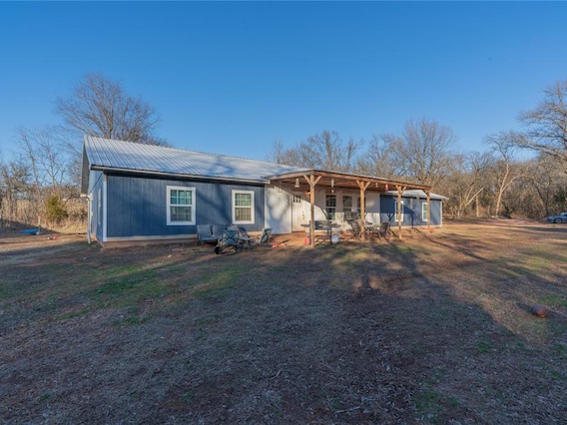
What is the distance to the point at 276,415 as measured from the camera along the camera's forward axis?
2.19 meters

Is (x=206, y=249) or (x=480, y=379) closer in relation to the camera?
(x=480, y=379)

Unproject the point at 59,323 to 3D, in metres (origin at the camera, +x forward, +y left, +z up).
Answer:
(4.05, 2.90, -1.45)

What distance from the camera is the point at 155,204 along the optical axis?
11.1 metres

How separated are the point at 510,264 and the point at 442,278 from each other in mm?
2898

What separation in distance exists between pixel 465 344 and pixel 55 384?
13.0 feet

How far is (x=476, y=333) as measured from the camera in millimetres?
3565

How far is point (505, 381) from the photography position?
2569mm

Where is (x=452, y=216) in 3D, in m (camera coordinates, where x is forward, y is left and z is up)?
(39.18, -22.15, -0.59)

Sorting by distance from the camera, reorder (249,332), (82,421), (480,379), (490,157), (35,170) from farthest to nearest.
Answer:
1. (490,157)
2. (35,170)
3. (249,332)
4. (480,379)
5. (82,421)

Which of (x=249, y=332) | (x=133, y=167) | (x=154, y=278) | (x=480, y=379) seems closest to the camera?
(x=480, y=379)

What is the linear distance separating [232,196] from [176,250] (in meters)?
3.64

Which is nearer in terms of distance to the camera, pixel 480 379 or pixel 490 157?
pixel 480 379

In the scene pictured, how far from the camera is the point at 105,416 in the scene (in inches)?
87.1

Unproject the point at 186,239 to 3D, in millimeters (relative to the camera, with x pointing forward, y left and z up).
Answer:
(11783, 3706, -1051)

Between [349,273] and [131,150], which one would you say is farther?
[131,150]

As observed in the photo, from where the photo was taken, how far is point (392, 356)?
3042 millimetres

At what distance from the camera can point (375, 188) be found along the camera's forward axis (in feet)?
57.1

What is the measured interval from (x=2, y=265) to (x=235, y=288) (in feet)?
22.3

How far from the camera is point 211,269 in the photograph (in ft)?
23.8

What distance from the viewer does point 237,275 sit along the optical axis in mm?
6588

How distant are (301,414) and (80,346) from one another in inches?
103

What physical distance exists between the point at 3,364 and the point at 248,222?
34.4ft
